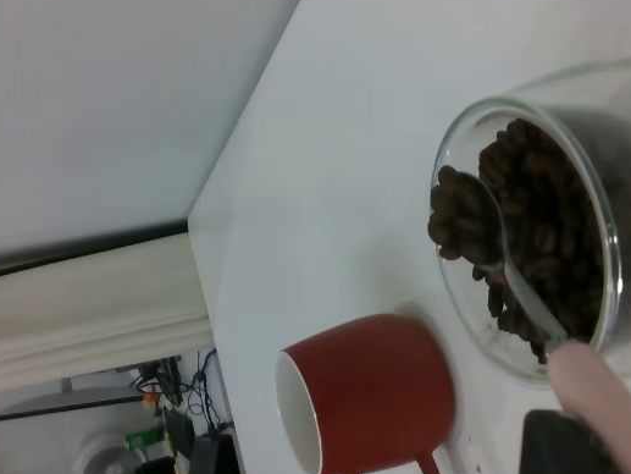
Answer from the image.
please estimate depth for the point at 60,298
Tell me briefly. Looks like 99.6 cm.
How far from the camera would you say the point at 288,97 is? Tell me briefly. 58.8 cm or so.
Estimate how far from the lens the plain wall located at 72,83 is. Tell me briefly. 60.6 cm.
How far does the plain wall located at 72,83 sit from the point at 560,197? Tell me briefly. Around 48.5 cm, point to point.
